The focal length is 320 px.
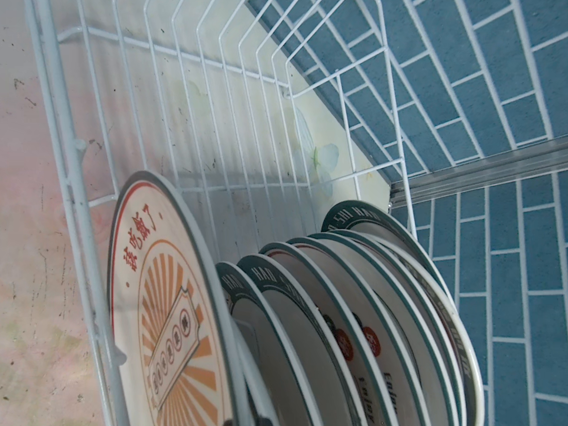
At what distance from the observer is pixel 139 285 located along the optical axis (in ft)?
0.512

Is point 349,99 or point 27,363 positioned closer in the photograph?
point 27,363

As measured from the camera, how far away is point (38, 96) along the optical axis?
210mm

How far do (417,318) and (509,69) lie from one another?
0.404m

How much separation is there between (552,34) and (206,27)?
383 mm

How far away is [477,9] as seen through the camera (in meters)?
0.411

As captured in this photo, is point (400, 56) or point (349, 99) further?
point (349, 99)

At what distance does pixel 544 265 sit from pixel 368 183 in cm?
26.0

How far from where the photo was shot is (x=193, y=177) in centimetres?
29.4

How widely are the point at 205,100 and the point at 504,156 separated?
0.489 metres

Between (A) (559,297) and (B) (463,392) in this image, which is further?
(A) (559,297)

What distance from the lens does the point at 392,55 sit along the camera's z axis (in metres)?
0.467

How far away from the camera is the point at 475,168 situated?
0.597 metres

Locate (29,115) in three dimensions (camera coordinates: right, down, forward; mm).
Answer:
(-173, -62, 204)

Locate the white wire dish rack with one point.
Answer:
[56,103]

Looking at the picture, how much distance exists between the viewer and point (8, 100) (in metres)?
0.196

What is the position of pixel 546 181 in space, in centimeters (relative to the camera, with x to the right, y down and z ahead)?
(38.9, -3.9, 54.9)

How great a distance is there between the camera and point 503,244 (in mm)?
538
